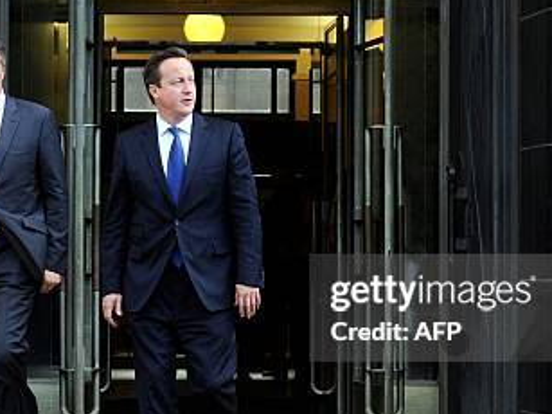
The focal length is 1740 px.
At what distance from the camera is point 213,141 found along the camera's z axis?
758 centimetres

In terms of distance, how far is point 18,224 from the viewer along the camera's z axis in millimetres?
7687

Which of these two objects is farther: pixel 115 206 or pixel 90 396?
pixel 90 396

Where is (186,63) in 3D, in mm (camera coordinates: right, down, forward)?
(-390, -620, 7539)

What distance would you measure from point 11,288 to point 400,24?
370cm

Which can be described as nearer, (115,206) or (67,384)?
(115,206)

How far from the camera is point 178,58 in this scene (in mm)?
7541

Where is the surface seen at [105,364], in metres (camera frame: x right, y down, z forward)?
(-1.03, 0.95, 10.48)

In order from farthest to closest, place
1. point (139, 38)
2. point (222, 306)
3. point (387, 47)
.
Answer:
point (139, 38), point (387, 47), point (222, 306)

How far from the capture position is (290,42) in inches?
487

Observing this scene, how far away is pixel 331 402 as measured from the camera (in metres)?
11.3

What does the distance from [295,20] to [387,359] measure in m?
3.34

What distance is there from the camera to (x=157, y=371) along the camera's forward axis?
7475mm

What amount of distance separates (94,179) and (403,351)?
206 centimetres

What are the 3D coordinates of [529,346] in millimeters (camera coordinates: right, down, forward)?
(1296, 713, 8978)

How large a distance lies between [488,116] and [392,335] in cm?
139

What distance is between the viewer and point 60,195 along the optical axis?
7859 millimetres

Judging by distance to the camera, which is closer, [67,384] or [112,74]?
[67,384]

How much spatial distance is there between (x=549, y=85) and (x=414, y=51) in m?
1.82

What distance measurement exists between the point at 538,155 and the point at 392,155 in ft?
4.30

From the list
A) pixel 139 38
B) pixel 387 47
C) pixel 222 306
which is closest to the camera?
pixel 222 306

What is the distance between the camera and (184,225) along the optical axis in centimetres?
752

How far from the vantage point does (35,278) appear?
7727 millimetres
